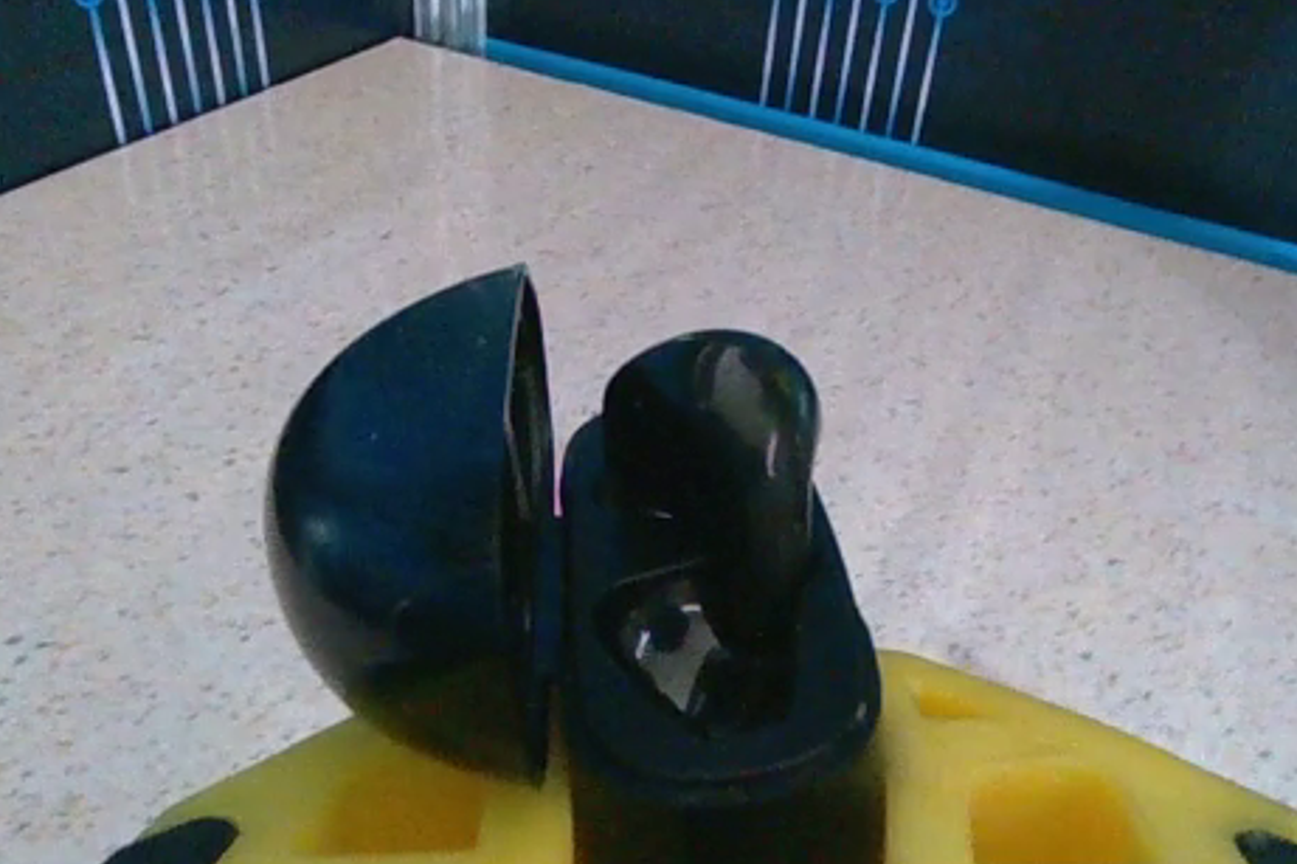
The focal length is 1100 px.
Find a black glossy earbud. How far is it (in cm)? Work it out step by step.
Position in the image: (713, 409)
Edge pixels: (710, 333), (710, 620)
Span in the image = 620 - 333 = 287 px
True span ≈ 2.0 cm
Depth = focal length × true span / span in the image = 1100 × 2.0 / 287 = 7.7 cm
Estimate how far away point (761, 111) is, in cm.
76.6
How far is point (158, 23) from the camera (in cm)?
61.5
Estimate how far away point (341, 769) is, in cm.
6.9
